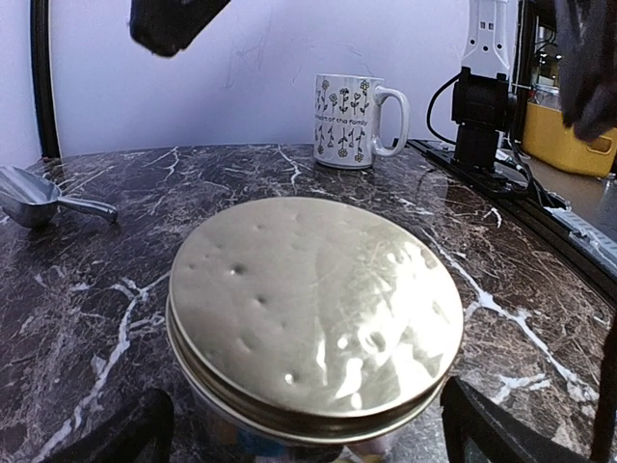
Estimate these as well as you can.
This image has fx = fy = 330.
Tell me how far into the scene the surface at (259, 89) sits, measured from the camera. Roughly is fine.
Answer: about 0.56 m
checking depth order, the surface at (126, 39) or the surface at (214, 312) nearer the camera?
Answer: the surface at (214, 312)
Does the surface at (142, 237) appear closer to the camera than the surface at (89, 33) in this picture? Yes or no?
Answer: yes
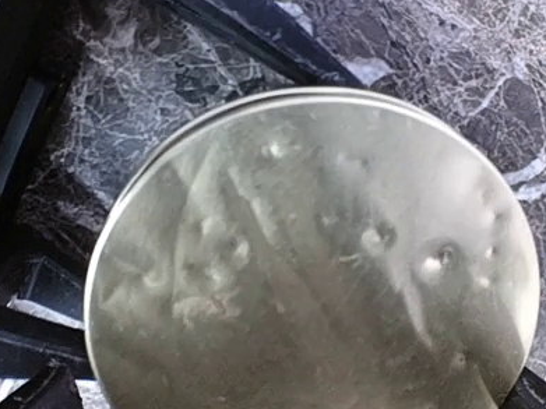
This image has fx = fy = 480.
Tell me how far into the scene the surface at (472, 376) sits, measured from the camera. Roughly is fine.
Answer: about 0.08 m
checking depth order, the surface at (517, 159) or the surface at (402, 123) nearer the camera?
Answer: the surface at (402, 123)
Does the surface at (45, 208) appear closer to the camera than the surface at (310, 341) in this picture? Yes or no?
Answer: no
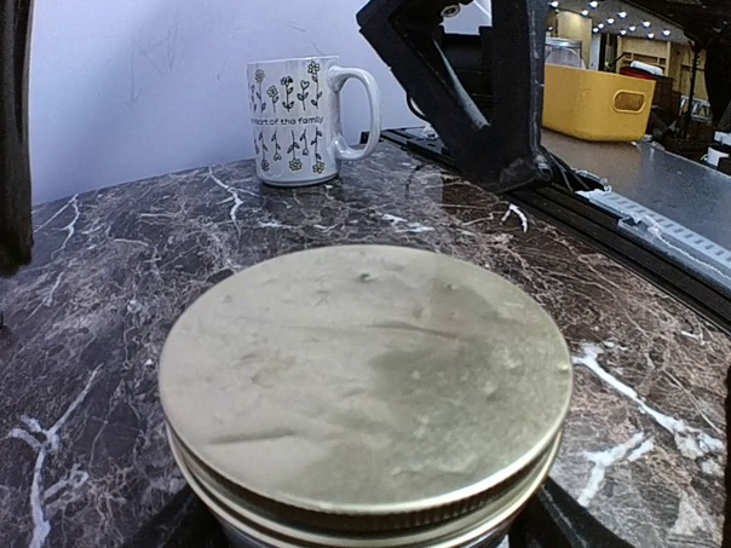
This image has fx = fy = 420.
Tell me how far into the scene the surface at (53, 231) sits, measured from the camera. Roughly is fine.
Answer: about 0.32 m
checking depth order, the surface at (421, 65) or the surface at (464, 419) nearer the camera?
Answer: the surface at (464, 419)
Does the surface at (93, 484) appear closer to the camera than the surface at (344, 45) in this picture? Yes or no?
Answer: yes
